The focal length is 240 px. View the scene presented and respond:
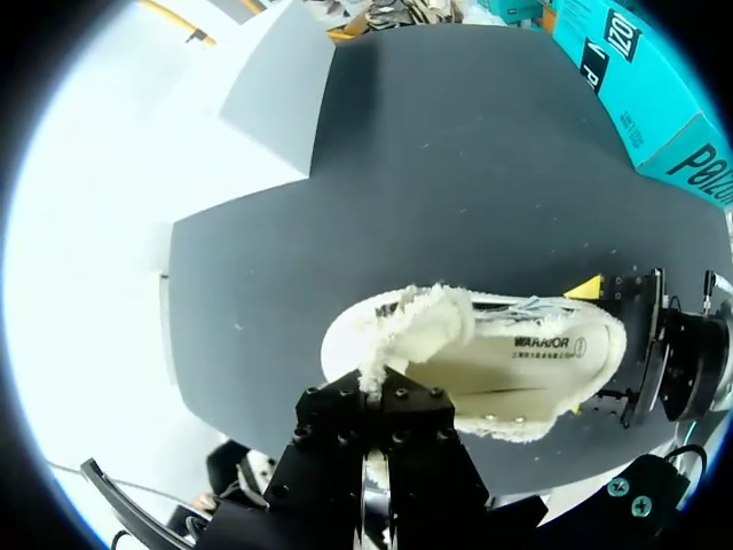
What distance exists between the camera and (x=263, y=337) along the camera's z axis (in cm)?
27.4

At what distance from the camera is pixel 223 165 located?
7.54 inches

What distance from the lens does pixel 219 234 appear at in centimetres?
31.3

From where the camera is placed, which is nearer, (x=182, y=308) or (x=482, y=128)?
(x=482, y=128)

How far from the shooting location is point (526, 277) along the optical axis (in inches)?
7.26

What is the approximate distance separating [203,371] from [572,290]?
0.522 metres

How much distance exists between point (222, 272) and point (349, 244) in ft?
0.686

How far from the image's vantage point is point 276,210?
0.275 m

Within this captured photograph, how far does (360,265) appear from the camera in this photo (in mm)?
236

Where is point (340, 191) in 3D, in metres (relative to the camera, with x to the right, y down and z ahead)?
(-0.034, -0.096, 0.247)

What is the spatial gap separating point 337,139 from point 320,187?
0.066 m

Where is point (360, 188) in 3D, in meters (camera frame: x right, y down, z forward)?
(-0.013, -0.097, 0.240)

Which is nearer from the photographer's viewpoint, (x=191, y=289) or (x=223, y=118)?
(x=223, y=118)

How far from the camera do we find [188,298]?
34.4 centimetres

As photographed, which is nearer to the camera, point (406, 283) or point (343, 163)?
point (406, 283)

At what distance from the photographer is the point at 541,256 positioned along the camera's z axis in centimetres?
18.0

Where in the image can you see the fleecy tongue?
(427, 325)

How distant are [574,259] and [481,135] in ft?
0.503
